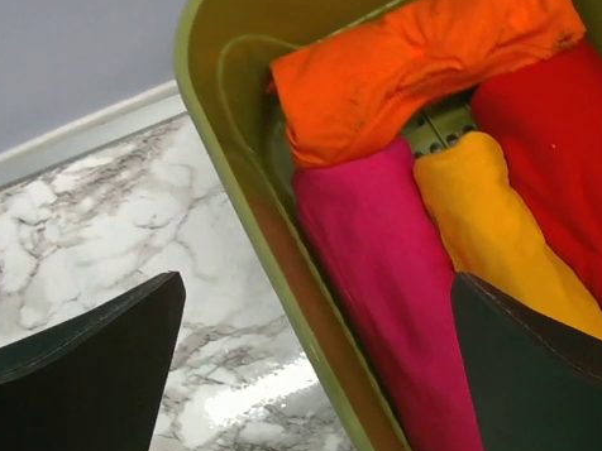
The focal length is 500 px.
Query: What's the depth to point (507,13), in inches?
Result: About 12.5 in
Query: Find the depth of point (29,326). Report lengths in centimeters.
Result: About 43.1 cm
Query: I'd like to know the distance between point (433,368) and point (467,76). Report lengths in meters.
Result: About 0.195 m
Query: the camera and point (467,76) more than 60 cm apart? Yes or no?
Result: No
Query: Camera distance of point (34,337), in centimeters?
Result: About 9.8 cm
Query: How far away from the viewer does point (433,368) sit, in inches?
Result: About 11.5 in
